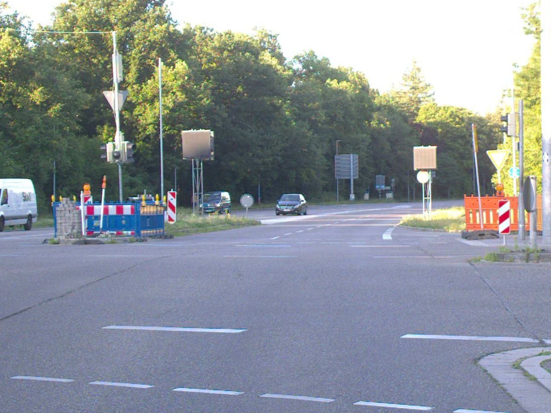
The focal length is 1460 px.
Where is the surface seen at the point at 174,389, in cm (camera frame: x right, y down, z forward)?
(-70, 127, 1026)

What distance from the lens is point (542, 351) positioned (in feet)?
40.5

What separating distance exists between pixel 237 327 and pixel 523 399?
499 centimetres

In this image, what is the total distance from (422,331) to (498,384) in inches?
133

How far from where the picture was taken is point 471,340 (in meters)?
13.0

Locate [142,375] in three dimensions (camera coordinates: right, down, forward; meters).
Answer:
(-1.00, 1.27, 11.12)

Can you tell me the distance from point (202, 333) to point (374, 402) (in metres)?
4.48

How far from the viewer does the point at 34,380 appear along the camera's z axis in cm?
1092

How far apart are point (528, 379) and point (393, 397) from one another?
1392mm

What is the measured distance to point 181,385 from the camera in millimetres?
10604

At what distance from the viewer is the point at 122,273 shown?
73.8 ft

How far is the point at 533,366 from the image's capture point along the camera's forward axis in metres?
11.4

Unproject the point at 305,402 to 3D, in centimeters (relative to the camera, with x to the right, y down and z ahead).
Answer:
(20, 129, 963)

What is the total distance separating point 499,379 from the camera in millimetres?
10758

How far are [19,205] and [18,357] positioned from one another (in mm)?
59699

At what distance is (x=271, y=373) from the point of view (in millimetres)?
11102

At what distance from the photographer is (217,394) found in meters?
10.00
